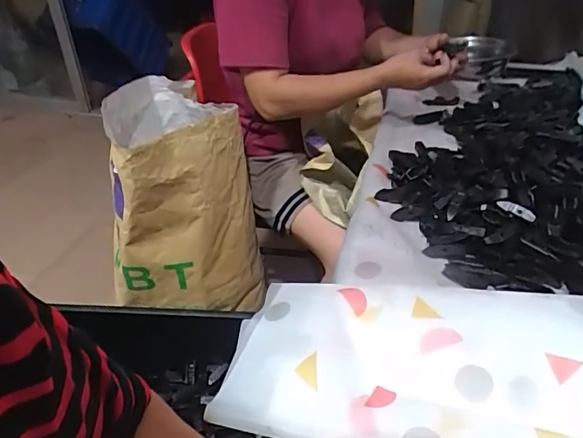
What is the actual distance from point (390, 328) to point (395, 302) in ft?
0.096

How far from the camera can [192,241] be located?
832mm

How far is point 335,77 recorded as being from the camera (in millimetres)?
786

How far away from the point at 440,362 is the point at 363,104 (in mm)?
573

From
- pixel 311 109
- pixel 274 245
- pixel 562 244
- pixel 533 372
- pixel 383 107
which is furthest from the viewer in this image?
pixel 274 245

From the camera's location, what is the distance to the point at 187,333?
91.8cm

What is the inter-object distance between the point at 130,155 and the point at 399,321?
1.505 ft

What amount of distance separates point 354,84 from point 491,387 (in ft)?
1.729

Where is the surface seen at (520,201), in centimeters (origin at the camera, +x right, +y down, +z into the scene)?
(28.4, -2.2, 58.4)

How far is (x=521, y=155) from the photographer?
61.2 cm

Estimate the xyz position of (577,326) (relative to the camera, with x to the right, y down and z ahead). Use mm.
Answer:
(241, 90, 398)

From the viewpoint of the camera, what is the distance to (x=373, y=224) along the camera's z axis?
0.637 meters

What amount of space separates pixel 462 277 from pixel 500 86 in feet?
2.047

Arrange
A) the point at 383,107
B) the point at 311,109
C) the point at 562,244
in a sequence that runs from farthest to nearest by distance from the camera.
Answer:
the point at 383,107, the point at 311,109, the point at 562,244

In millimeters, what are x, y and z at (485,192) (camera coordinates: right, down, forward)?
(248, -34, 604)

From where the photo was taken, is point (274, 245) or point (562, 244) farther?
point (274, 245)

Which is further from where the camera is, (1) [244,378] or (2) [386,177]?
(2) [386,177]

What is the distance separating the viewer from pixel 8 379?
20.8cm

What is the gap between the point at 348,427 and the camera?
370 mm

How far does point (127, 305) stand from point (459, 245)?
2.087ft

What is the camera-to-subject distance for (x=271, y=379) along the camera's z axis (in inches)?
16.38

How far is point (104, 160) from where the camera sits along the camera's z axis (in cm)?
173.0

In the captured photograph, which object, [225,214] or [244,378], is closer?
[244,378]
